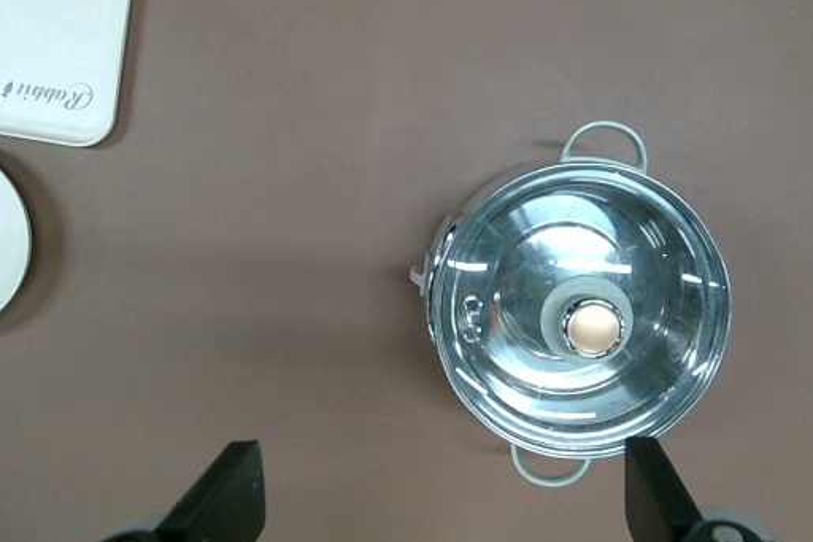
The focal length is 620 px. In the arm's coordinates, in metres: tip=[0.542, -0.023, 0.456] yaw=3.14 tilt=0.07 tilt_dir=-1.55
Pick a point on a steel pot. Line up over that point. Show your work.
Steel pot: at (574, 285)
Where the gripper would land: (469, 276)
Gap right in the image ≈ 0.079 m
Gap up in the image ≈ -0.001 m
Image right, in the arm's axes = (cos(yaw), sin(yaw)) = (cos(3.14), sin(3.14)) = (-1.000, 0.002)
Image up, in the arm's axes = (-sin(yaw), cos(yaw)) = (-0.002, -1.000)
Move = gap right * image right + gap up * image up = 0.079 * (-1.000, 0.002) + (-0.001) * (-0.002, -1.000) = (-0.079, 0.001) m
New position = tip + move = (0.542, -0.023) + (-0.079, 0.001) = (0.463, -0.022) m
Length of the move = sqrt((-0.079)^2 + 0.001^2) = 0.079 m
Already lined up (within 0.02 m)? 0.079 >= 0.02, so no
